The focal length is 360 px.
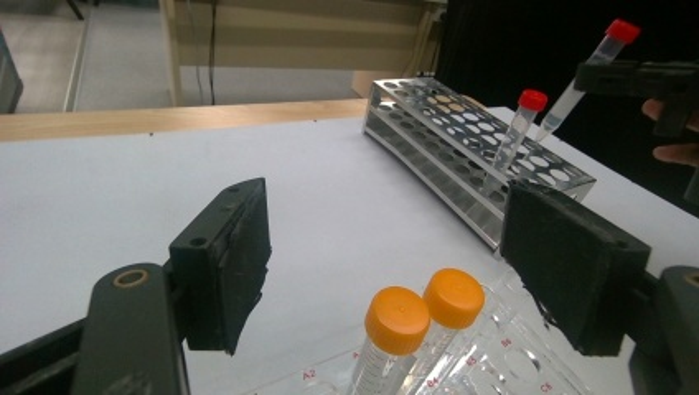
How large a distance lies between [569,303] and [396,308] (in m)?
0.056

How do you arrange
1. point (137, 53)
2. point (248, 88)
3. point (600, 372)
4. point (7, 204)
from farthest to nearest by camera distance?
point (137, 53)
point (248, 88)
point (7, 204)
point (600, 372)

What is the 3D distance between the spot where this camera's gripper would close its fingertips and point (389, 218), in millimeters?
244

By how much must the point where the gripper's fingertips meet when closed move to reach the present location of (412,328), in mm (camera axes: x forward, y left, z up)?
(5, -11, -41)

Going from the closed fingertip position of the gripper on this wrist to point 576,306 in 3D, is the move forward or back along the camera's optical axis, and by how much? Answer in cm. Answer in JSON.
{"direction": "back", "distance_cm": 3.7}

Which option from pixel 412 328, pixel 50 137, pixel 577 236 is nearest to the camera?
pixel 577 236

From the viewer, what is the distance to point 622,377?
0.255 metres

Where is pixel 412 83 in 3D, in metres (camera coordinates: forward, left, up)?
(0.457, -0.081, 0.146)

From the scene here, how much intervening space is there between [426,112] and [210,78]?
133.9 cm

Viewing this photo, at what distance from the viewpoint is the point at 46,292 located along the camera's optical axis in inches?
8.97

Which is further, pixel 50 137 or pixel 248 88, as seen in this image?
pixel 248 88

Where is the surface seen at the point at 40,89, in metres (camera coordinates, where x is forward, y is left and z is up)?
(1.784, 1.553, 0.543)

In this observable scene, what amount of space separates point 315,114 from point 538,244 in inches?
19.33

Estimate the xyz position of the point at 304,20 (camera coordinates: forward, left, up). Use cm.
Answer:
(152.8, 19.4, 76.0)

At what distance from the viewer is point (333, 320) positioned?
0.251m

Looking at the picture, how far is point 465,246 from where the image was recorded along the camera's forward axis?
340 millimetres

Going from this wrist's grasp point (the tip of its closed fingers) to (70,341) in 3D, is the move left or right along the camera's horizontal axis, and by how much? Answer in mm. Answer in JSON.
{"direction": "left", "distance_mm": 55}

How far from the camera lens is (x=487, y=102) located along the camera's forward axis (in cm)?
148.1

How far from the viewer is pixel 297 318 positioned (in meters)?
0.248

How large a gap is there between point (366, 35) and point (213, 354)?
1.707 metres

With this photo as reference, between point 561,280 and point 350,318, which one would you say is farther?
point 350,318

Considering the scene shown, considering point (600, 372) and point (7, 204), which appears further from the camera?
point (7, 204)

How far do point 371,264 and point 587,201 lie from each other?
32.4 cm

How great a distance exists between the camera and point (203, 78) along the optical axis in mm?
1632

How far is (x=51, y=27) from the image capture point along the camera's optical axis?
2.501m

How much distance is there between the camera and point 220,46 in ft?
4.747

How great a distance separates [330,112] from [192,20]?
1120mm
